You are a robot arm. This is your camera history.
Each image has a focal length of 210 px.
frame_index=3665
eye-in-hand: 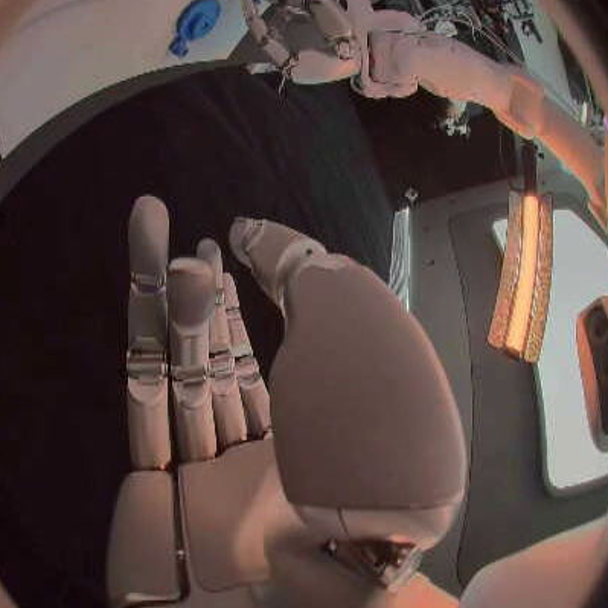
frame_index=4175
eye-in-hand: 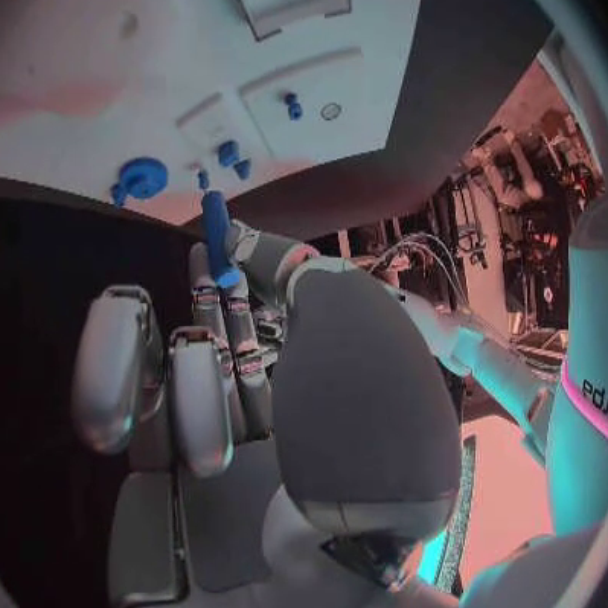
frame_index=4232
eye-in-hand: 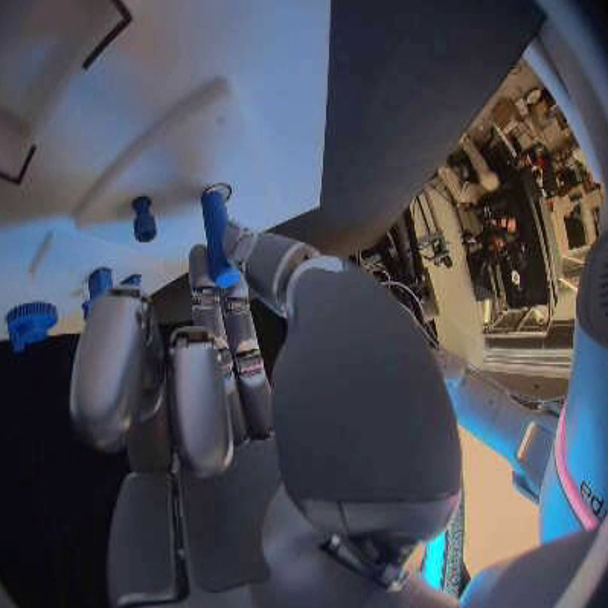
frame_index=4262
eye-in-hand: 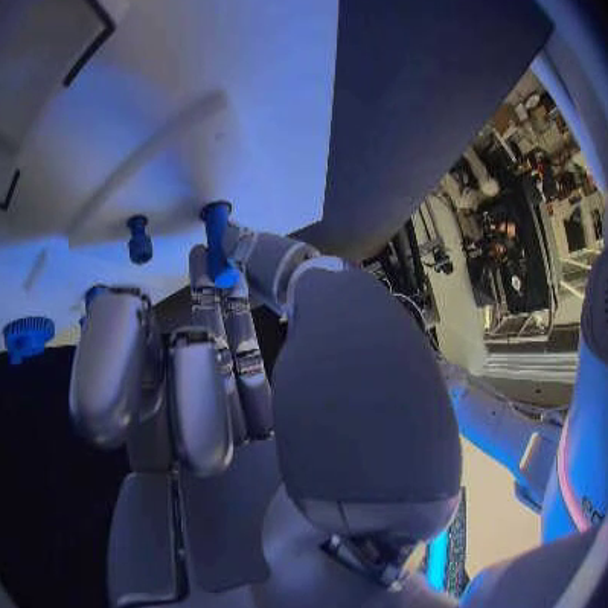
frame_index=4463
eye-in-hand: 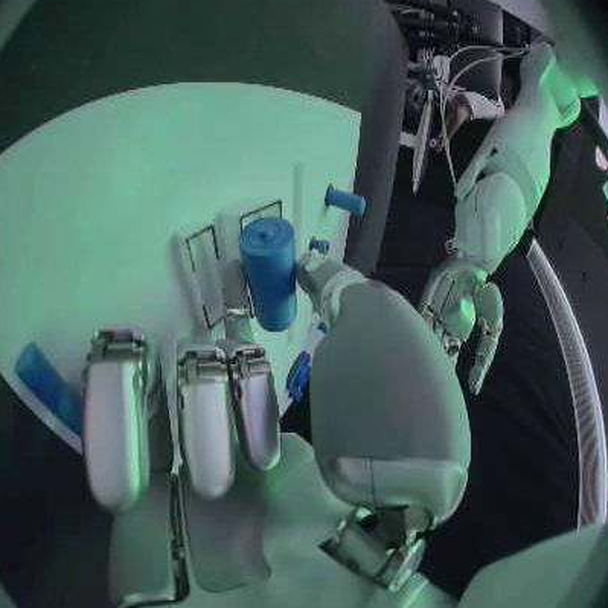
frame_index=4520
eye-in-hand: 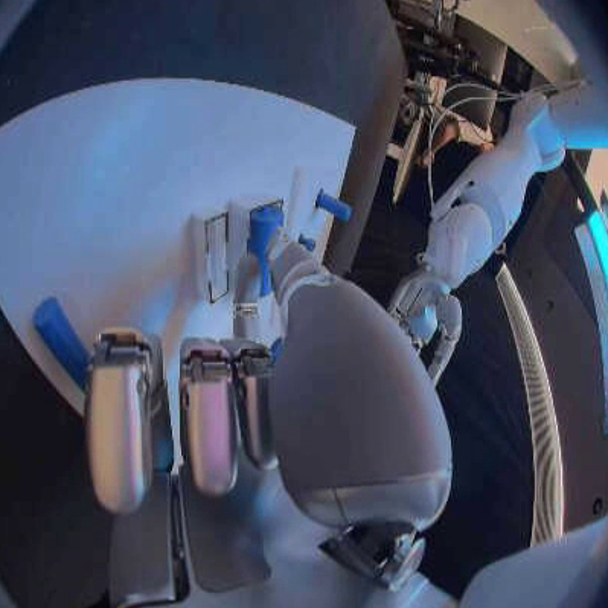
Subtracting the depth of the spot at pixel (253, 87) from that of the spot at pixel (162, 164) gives -0.03 m.
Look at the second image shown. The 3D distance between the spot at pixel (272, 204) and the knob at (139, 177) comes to 0.26 m.
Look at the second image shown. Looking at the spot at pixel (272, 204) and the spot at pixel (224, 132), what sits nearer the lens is the spot at pixel (224, 132).
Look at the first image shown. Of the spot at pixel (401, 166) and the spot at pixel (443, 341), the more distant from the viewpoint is the spot at pixel (401, 166).
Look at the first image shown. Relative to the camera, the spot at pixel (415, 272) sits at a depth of 2.04 m.
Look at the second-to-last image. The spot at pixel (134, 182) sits 0.07 m from the camera.
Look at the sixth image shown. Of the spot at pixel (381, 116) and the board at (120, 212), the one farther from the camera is the spot at pixel (381, 116).
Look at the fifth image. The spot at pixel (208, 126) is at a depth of 0.09 m.
